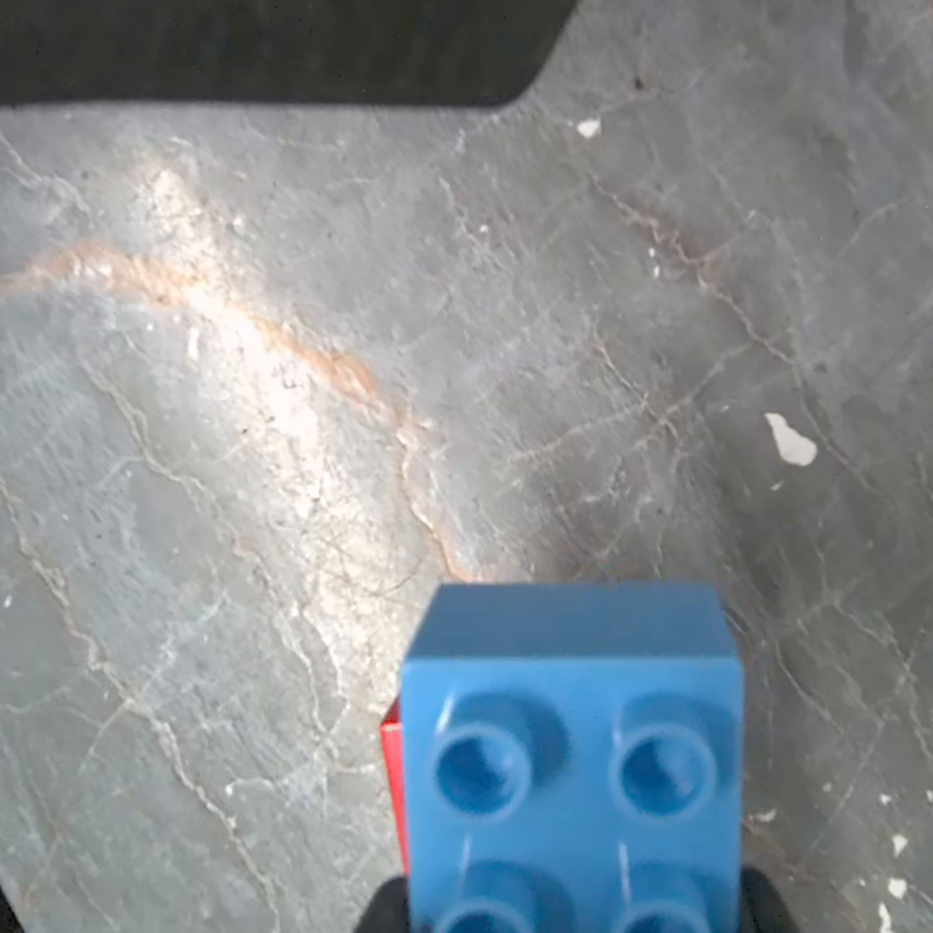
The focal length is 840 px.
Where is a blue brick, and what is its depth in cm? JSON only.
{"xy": [572, 694], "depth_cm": 7.8}
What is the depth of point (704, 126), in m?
0.147
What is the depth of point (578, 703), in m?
0.078
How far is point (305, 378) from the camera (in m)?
0.158
